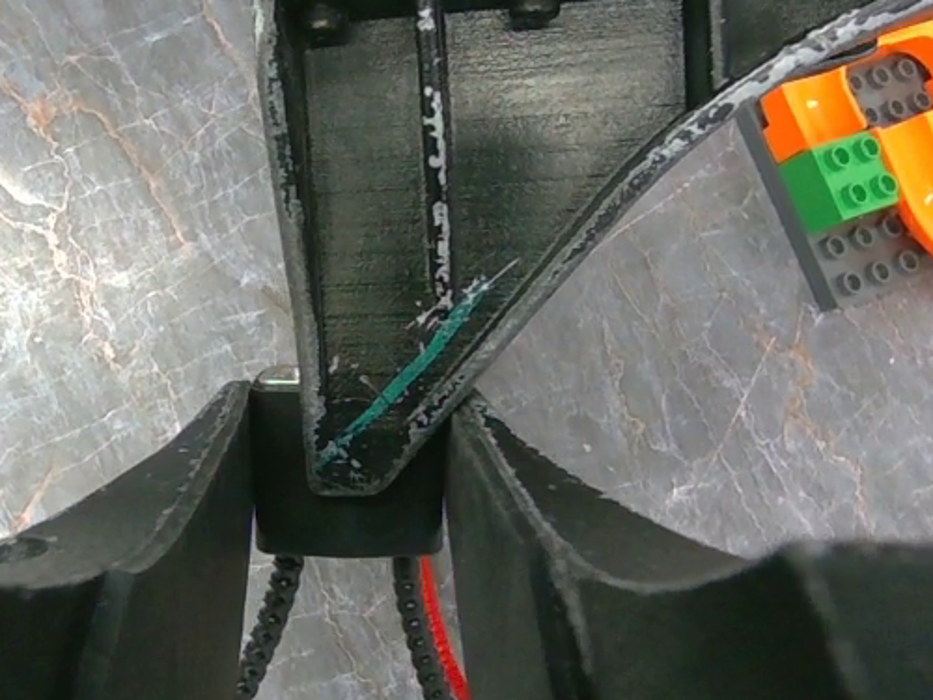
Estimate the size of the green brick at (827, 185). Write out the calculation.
Physical size ≈ 3.7 cm
Endpoints: (793, 199), (883, 165)
Apparent size = √((883 - 793)² + (199 - 165)²) = 96 px
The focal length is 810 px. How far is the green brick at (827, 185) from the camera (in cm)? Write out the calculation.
Depth = focal length · physical size / apparent size = 810 · 3.7 / 96 = 31.2 cm
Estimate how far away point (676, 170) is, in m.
0.333
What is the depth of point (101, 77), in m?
0.286
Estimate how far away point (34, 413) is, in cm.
25.5
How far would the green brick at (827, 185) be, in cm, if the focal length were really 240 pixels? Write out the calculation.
Depth = focal length · physical size / apparent size = 240 · 3.7 / 96 = 9.2 cm
